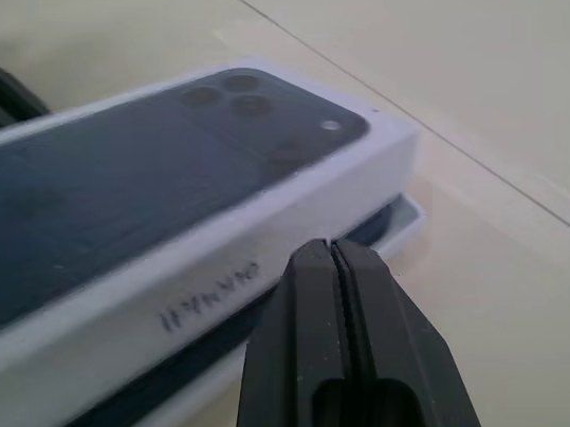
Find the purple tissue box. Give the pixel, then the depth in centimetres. This image doesn't seem to have a purple tissue box in it.
